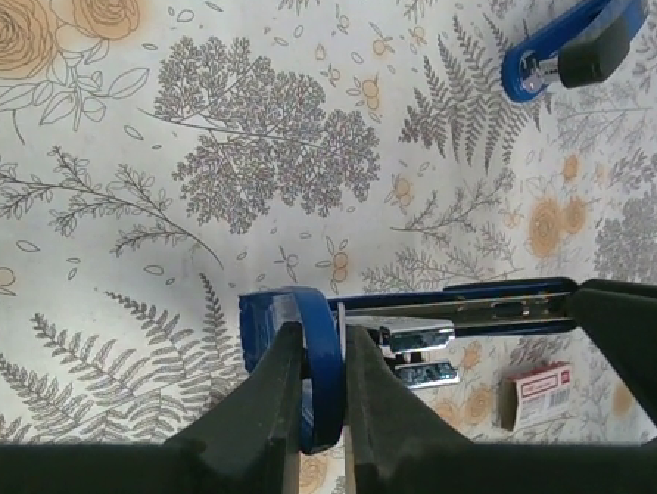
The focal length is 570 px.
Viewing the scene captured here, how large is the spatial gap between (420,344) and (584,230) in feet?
0.987

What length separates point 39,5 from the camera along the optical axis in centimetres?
21.8

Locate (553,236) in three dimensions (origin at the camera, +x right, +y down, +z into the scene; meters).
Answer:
(0.174, -0.008, 0.439)

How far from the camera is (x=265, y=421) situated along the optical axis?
0.272 feet

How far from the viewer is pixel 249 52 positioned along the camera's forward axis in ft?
0.894

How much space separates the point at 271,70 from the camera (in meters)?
0.280

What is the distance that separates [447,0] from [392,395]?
0.314m

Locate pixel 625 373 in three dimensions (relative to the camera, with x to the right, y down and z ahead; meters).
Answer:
(0.134, 0.057, 0.254)

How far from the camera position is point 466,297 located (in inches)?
10.39

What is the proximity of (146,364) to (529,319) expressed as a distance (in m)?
0.177

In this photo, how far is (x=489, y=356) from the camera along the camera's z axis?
0.405 m

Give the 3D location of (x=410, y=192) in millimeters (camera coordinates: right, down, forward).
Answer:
(49, -32, 343)

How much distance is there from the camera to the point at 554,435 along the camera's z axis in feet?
1.535

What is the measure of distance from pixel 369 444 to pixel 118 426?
0.685 feet

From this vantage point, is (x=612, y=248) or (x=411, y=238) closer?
(x=411, y=238)

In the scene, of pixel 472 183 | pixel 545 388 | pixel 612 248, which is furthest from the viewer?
pixel 612 248

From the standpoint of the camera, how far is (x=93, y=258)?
0.238 meters

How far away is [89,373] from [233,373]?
2.70 inches

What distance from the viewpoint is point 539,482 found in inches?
1.26

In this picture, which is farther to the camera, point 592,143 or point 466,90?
point 592,143

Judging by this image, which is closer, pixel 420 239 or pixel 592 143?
pixel 420 239

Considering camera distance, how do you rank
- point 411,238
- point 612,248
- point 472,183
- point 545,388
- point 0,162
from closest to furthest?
point 0,162 → point 411,238 → point 472,183 → point 545,388 → point 612,248
